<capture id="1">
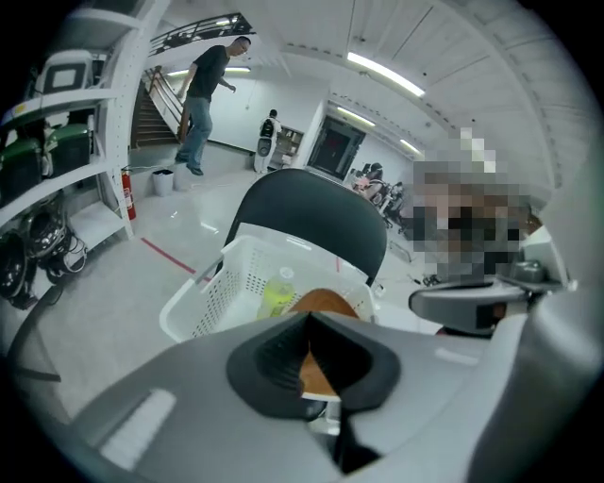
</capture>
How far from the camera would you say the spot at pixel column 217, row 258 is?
I'd say 0.8 feet.

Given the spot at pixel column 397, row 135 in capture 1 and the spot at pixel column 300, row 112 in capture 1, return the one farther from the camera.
The spot at pixel column 397, row 135 in capture 1, it's more distant.

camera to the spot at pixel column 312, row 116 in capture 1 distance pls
Somewhere near 9.8 feet.

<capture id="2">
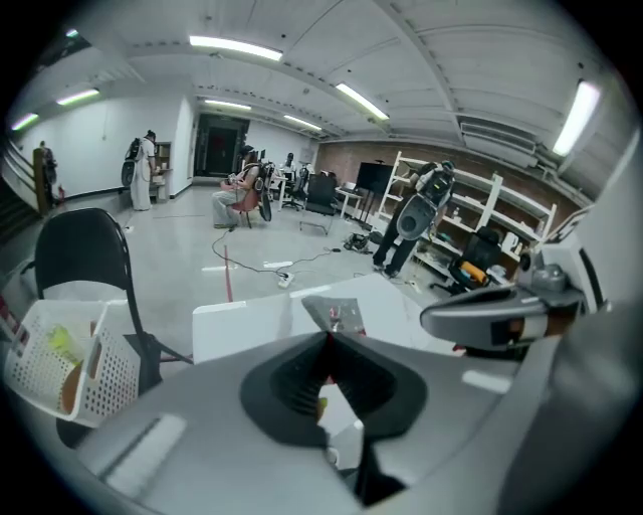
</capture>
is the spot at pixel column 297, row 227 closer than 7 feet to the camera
no

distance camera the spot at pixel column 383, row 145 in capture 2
Roughly 11.8 feet from the viewpoint.

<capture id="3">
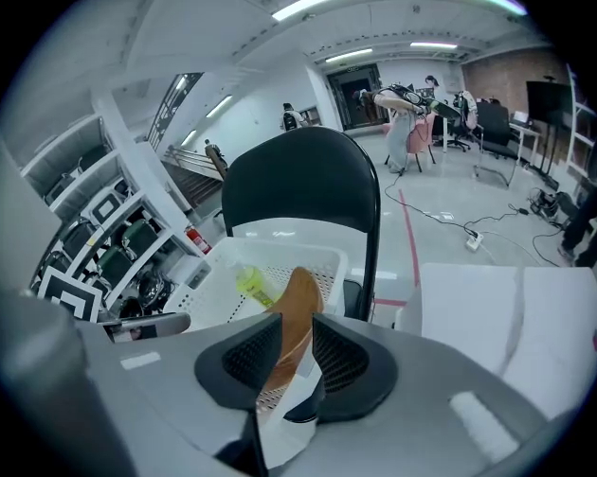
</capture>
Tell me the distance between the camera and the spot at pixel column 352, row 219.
The camera is 0.8 feet from the spot at pixel column 352, row 219.

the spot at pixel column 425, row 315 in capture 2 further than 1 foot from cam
no

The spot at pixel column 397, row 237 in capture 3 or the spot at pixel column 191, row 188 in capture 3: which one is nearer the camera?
It looks like the spot at pixel column 397, row 237 in capture 3 is nearer.

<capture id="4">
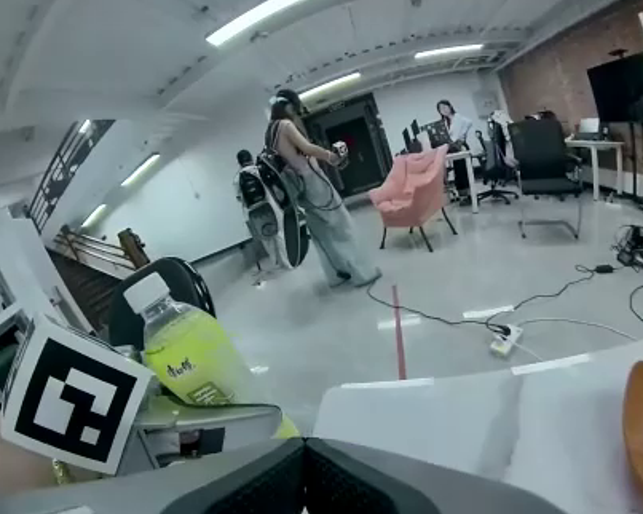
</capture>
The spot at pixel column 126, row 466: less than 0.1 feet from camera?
no

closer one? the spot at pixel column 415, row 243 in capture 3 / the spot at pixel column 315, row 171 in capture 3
The spot at pixel column 315, row 171 in capture 3, by the look of it.

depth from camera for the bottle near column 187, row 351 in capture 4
I'd say 0.5 feet.

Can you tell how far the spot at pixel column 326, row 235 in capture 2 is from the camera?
8.9 feet or so.

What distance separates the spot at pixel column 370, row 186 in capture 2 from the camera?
The camera is 12.2 feet from the spot at pixel column 370, row 186 in capture 2.

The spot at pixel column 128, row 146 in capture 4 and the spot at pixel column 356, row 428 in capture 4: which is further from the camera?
The spot at pixel column 128, row 146 in capture 4 is deeper.

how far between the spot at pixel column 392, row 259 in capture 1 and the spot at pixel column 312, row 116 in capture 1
Straight line: 12.7 feet.

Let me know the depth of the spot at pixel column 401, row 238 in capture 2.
Maybe 10.1 feet.

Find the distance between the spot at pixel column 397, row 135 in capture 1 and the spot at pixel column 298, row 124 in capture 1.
I get 10.2 feet.

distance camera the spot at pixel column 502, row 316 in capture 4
Approximately 3.4 feet.

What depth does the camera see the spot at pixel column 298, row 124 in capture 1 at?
10.2 feet from the camera.

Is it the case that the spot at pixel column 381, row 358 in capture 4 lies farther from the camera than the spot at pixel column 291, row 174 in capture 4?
no

